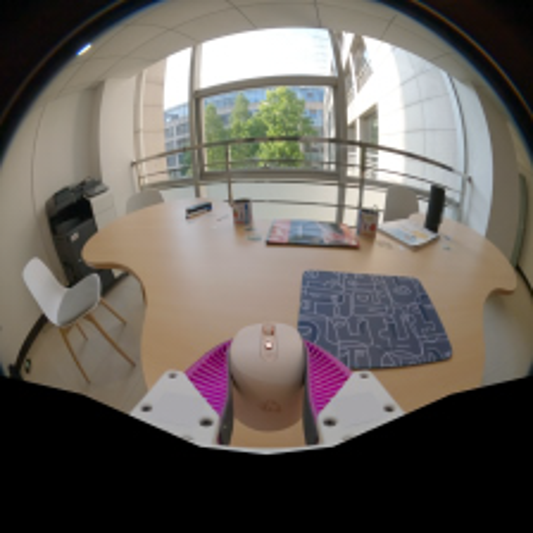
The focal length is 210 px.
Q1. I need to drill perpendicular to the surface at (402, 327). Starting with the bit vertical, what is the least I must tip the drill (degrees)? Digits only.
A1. 0

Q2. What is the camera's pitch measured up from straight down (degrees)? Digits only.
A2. 58

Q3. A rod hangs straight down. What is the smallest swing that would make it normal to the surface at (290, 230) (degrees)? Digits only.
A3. 1

